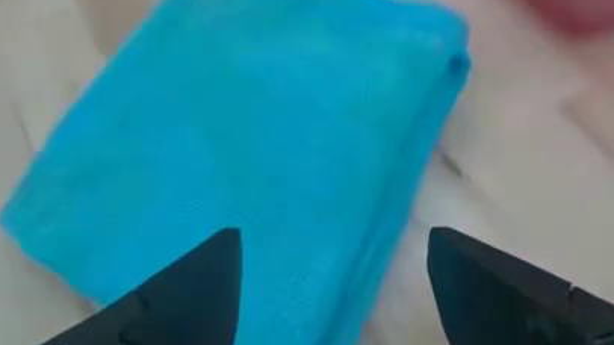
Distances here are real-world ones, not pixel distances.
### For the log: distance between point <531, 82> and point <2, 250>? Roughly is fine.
23 cm

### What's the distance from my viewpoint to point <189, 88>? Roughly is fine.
19 cm

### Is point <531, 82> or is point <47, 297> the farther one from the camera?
point <531, 82>

